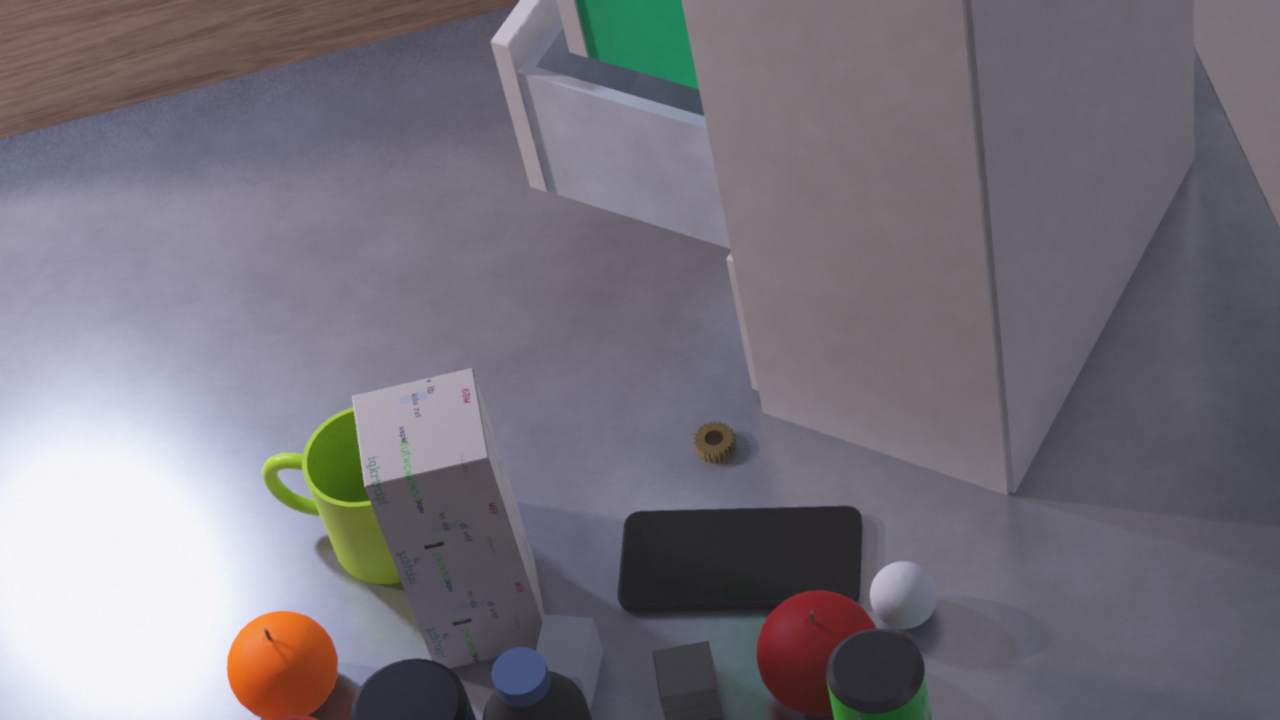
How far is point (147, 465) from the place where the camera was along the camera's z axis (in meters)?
1.907

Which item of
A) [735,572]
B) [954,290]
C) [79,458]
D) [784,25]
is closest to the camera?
[784,25]

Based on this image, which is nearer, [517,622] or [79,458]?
[517,622]

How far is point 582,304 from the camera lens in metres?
1.935

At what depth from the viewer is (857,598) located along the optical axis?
1757 mm

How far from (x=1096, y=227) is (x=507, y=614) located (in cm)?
42.6

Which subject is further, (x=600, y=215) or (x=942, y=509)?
(x=600, y=215)

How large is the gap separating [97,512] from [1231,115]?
1597mm

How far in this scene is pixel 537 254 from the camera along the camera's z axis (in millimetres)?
1968

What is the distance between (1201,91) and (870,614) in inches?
18.22

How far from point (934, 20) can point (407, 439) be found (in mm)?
387

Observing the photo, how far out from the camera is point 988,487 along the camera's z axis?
5.886 ft

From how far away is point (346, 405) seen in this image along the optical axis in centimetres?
191.2

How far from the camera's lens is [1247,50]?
3.154m

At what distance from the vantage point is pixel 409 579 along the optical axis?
169.6cm

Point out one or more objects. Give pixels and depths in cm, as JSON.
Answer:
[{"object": "ball", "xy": [903, 595], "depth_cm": 171.4}, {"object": "cube", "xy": [688, 682], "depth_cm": 170.3}]

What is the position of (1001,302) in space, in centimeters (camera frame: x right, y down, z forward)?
(20.4, -3.2, 165.1)

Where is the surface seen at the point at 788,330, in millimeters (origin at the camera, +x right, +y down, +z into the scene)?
(90, -18, 1768)
